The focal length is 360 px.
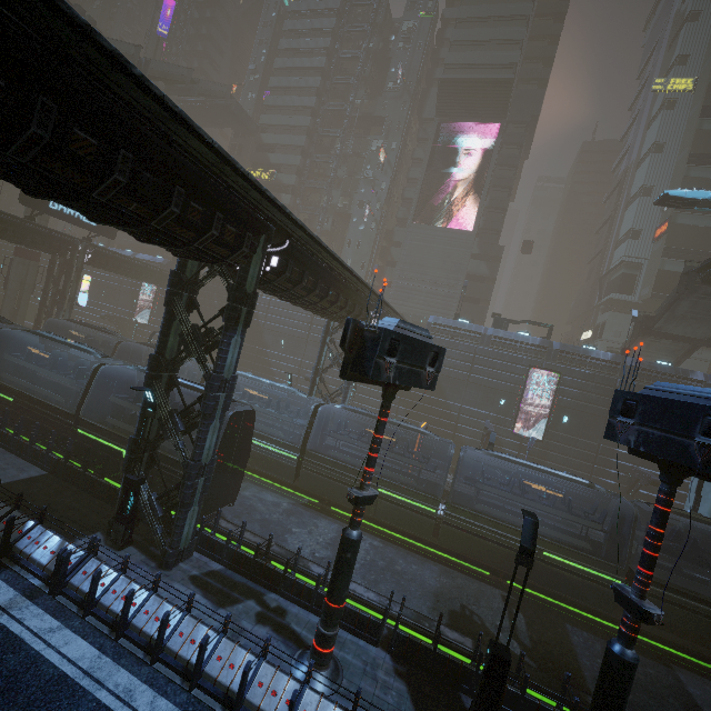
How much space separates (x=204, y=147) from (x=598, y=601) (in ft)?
75.0

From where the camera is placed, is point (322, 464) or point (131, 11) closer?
point (322, 464)

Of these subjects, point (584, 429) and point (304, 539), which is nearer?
point (304, 539)

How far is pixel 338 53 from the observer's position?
53.7 m

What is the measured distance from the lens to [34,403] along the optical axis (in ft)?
60.2

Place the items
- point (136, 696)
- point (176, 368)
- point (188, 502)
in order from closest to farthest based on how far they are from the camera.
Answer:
point (136, 696)
point (188, 502)
point (176, 368)

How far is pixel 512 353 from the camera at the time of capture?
112 ft

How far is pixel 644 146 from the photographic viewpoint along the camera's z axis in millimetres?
51625

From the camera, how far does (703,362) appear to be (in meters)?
44.9

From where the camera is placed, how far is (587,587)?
1622cm

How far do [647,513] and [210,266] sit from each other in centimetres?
3829

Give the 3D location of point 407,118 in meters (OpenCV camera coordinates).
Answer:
(7.61, -34.94, 52.38)

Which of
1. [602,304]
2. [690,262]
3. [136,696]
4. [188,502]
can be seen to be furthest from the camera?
[602,304]

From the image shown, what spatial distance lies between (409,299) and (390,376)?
4114 centimetres

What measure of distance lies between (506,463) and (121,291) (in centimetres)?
5340

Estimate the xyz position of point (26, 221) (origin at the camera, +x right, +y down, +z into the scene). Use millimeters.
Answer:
(-28057, -11403, 30281)

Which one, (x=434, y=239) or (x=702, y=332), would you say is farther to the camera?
(x=434, y=239)

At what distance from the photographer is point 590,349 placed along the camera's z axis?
107ft

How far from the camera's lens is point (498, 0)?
44500mm

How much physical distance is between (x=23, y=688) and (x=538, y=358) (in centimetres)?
3693

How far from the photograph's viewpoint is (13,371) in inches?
837

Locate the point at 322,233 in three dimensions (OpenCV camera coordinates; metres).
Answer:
(-5.20, -19.29, 56.38)

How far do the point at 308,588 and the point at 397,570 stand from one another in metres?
6.92
